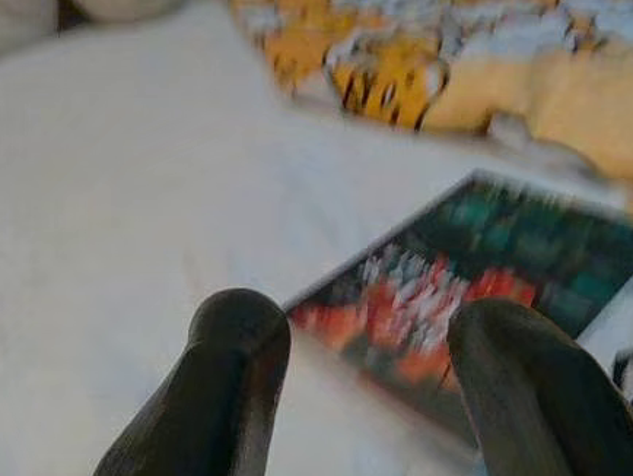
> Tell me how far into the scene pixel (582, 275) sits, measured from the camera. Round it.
33 cm
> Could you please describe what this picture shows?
Two dark gripper fingers point over a pale surface towards a flat, dark item with red-orange and green patterns, with something orange, tan and black-marked at the top.
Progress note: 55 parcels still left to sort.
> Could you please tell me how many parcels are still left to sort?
There are 55 parcels still left to sort.
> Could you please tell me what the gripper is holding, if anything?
Nothing; it appears empty.
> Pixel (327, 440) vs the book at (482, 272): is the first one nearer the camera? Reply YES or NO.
YES
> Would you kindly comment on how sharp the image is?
Quite blurry, especially the background.
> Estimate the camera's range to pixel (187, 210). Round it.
50 cm
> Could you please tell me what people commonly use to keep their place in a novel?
A bookmark.
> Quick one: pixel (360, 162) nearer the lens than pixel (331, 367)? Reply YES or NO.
NO
